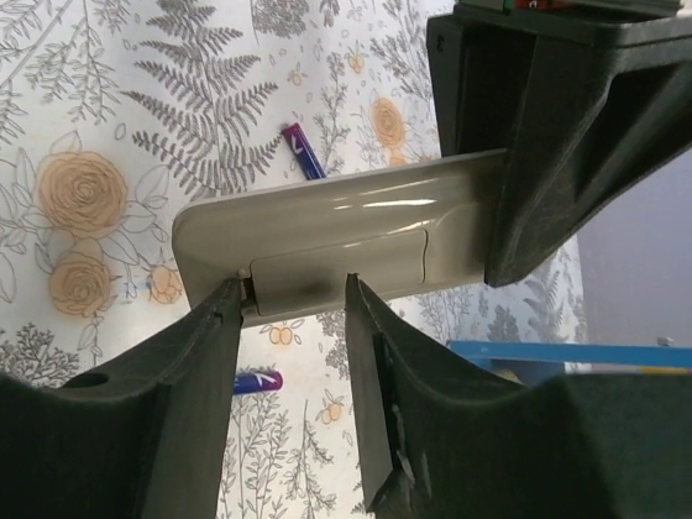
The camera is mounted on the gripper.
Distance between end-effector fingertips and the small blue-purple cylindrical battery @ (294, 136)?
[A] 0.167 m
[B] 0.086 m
[A]
